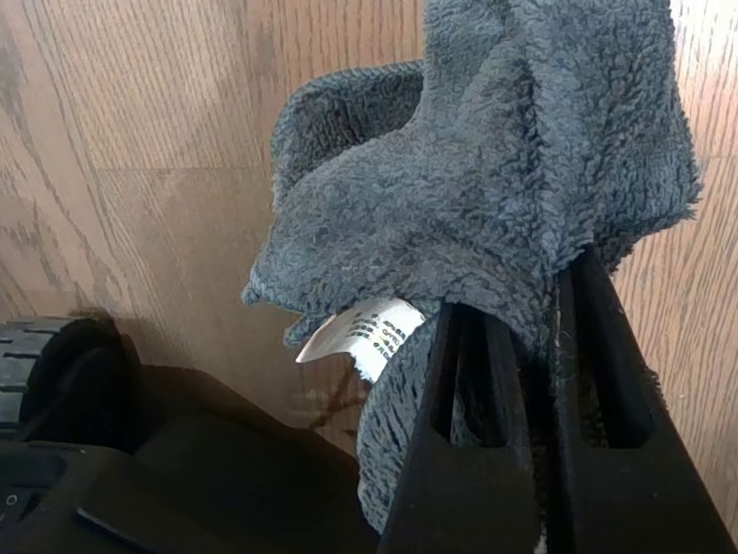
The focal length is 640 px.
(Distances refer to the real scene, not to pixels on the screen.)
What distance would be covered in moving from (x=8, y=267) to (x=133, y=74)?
205 millimetres

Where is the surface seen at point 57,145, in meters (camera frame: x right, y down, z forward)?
(-0.221, -0.095, 0.502)

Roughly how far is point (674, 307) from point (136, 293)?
0.431m

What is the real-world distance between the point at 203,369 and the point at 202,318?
52 mm

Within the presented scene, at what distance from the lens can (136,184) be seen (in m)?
0.507

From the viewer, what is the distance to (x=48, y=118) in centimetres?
49.3

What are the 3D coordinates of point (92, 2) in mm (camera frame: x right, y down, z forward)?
(-178, -180, 449)

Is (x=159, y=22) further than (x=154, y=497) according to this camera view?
Yes

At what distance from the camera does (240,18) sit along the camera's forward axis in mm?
435

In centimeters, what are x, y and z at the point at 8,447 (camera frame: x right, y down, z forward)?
(-20.5, 9.9, 40.7)

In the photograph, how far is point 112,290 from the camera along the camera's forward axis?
1.823ft

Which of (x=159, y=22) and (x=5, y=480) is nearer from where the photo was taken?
(x=5, y=480)

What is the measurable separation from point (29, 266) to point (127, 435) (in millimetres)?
157

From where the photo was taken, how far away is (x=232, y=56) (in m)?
0.449

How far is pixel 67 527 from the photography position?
0.351m

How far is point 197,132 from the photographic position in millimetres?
478

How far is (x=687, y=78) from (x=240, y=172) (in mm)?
320

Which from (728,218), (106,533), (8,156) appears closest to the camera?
(106,533)

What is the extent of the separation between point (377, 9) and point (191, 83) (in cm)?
14.0

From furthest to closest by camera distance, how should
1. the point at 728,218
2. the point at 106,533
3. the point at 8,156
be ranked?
the point at 8,156 > the point at 728,218 > the point at 106,533

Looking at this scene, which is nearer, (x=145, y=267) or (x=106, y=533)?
(x=106, y=533)

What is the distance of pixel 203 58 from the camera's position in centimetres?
45.2

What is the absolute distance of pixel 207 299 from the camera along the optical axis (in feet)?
1.780
